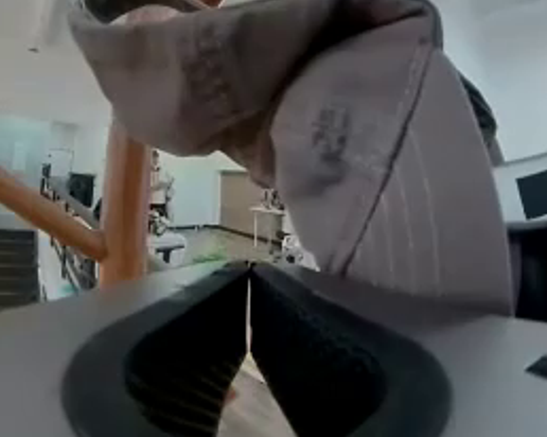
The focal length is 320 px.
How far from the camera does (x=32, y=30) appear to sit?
3.853m

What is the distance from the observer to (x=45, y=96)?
4.936m

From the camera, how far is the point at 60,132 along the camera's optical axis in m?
5.755

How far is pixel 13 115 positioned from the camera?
5029mm

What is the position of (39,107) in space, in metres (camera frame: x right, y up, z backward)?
(-4.478, 1.828, -4.952)

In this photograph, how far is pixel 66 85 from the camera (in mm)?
5116

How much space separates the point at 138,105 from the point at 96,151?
7.338m

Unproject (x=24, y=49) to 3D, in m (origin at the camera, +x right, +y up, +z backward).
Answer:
(-4.599, 2.736, -4.288)

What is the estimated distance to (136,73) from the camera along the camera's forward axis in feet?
0.301

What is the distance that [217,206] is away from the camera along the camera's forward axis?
6783 mm

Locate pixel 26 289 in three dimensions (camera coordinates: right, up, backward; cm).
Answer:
(-369.7, -133.4, -436.0)

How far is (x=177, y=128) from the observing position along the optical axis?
0.348 feet

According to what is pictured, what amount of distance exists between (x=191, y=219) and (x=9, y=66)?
459.1 cm

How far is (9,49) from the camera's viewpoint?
13.506 feet
